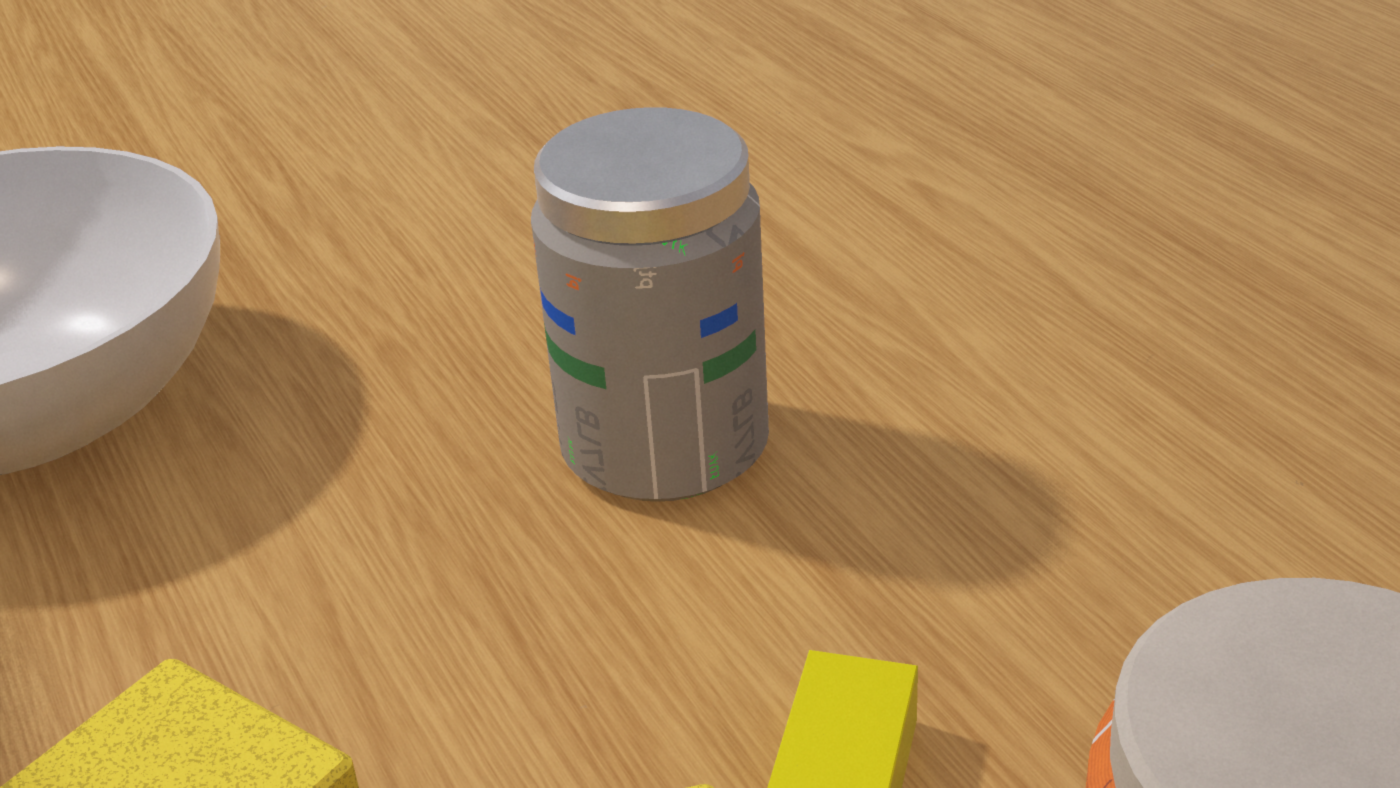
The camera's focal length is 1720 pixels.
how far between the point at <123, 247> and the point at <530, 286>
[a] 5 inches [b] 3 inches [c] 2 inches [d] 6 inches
d
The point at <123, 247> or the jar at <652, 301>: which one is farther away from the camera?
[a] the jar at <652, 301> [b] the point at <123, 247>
b
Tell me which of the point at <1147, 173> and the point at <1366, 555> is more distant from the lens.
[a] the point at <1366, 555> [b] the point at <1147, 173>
b
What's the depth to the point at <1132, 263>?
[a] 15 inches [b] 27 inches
b
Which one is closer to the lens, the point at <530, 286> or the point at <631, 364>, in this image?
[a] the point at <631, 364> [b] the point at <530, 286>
a
